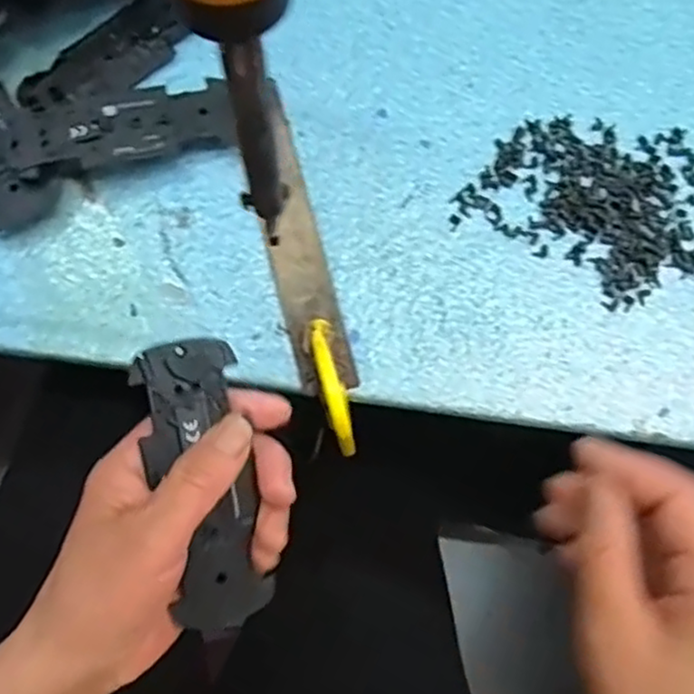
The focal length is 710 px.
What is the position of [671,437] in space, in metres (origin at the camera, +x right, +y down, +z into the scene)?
(0.162, 0.045, 0.354)

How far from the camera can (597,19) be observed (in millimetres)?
429

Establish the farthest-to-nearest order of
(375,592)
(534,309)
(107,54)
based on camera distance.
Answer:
(375,592) > (107,54) > (534,309)

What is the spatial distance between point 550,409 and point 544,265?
0.08 m

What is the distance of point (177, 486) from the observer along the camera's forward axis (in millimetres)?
283

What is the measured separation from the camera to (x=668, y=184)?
395 mm

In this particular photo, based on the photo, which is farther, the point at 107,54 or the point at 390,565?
the point at 390,565

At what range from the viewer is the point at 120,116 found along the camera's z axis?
38.8cm

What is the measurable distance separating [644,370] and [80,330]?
29.3 centimetres

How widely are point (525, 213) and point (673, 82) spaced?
0.414 ft

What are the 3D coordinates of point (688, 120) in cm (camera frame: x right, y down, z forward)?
(19.6, -13.0, 40.8)

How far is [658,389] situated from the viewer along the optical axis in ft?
1.19

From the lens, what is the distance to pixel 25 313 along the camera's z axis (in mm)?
375

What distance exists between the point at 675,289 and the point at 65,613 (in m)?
0.33

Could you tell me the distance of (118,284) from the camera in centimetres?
37.7

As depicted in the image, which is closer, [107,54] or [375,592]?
[107,54]

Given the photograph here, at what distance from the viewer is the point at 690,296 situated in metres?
0.38

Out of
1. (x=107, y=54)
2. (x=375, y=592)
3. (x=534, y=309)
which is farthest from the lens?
(x=375, y=592)

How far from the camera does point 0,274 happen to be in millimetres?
382

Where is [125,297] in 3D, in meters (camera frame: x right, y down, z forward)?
(-0.117, -0.026, 0.377)

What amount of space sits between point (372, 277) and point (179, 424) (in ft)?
0.44

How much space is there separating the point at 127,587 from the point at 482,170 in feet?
0.92

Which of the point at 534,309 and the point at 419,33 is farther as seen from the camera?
the point at 419,33
